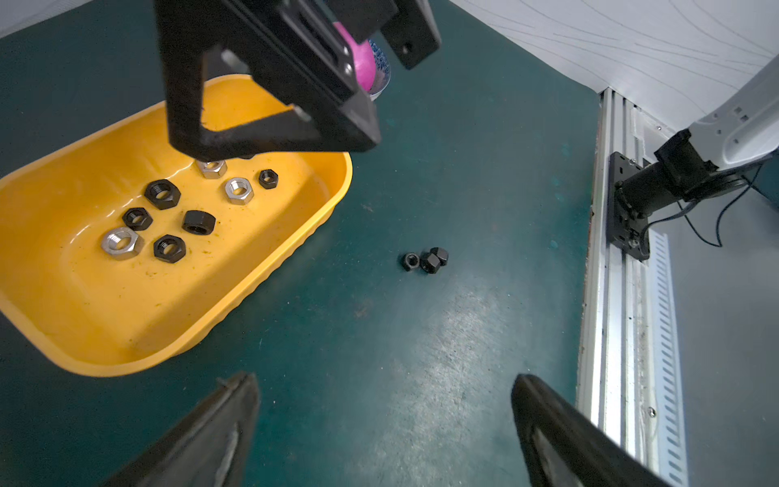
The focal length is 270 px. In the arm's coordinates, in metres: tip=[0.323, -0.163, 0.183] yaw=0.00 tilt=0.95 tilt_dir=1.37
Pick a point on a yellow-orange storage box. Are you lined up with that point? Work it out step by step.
Yellow-orange storage box: pixel (104, 303)
Spot straight below the gripper: (334, 382)
Error right in the image ≈ -0.190 m
Error up in the image ≈ 0.054 m
Image right, in the arm's axes = (cos(yaw), sin(yaw)) = (cos(0.00), sin(0.00)) = (1.000, 0.000)
Image up, in the arm's axes = (-sin(yaw), cos(yaw)) = (0.000, 1.000)
Move = error right * image right + error up * image up = -0.190 * (1.000, 0.000) + 0.054 * (0.000, 1.000) = (-0.190, 0.054) m
Goal = tip + move = (0.323, -0.163) + (-0.190, 0.054) = (0.133, -0.109) m
Length of the move = sqrt((-0.190)^2 + 0.054^2) = 0.198 m
Lined up (within 0.02 m)? 0.198 >= 0.02, so no
